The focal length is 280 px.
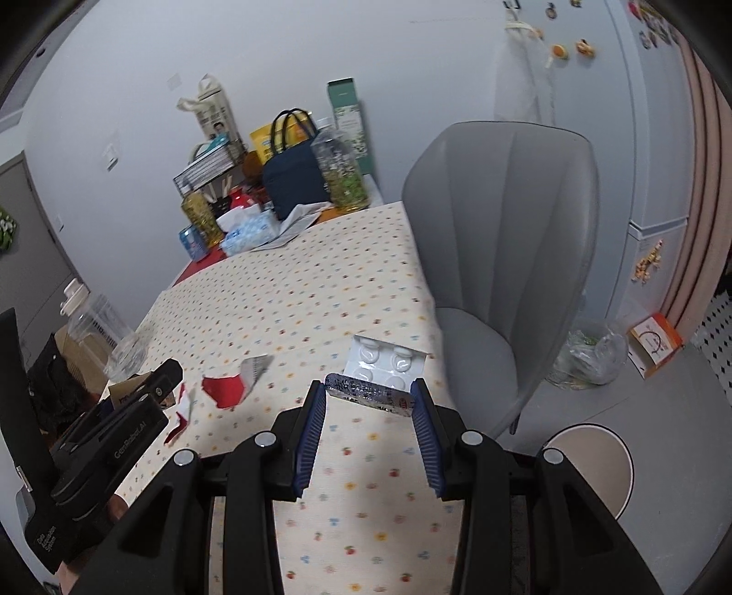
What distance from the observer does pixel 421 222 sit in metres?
0.637

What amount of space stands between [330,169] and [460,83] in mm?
677

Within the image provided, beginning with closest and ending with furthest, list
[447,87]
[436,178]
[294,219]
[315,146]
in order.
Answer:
[315,146] → [436,178] → [294,219] → [447,87]

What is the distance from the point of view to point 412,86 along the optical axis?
73.3 centimetres

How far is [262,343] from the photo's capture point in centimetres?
35.8

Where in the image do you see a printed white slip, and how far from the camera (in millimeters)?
[231,382], 315 millimeters

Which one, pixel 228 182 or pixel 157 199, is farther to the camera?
pixel 157 199

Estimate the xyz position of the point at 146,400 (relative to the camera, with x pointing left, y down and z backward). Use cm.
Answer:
(11.3, 4.4, -10.7)

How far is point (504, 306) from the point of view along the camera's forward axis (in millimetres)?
573

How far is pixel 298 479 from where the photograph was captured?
6.6cm

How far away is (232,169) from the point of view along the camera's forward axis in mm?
800

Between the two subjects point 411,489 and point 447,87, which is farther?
point 447,87

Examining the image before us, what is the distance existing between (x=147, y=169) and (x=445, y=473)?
1371 mm

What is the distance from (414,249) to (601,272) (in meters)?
0.842

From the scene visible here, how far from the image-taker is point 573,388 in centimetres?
81.6

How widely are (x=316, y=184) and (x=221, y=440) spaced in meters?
0.608

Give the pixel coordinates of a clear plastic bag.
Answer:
(588, 353)

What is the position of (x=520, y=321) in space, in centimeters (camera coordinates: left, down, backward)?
(-31.6, 1.5, -51.2)

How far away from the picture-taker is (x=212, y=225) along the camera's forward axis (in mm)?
808

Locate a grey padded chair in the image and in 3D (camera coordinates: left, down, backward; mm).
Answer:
[501, 220], at (-277, -190, -504)
